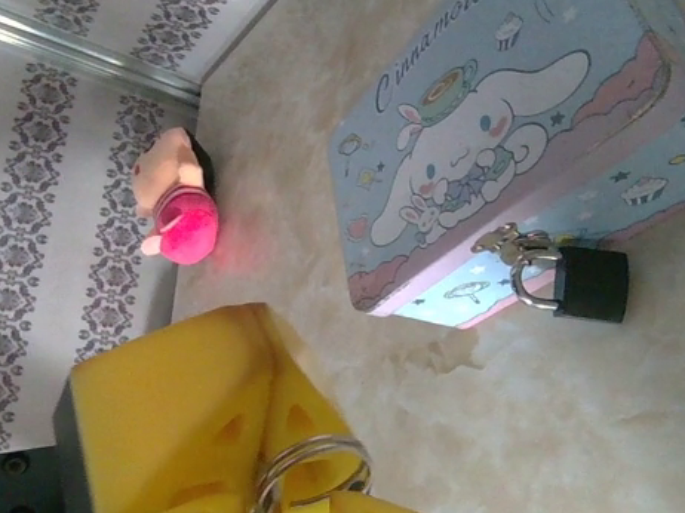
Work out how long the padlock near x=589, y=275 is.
Lengthwise, the padlock near x=589, y=275 comes in at around 51 mm.

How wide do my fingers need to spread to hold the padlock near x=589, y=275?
The real-world width of the padlock near x=589, y=275 is close to 31 mm.

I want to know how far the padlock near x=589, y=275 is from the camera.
The distance between the lens and the padlock near x=589, y=275 is 252 mm.

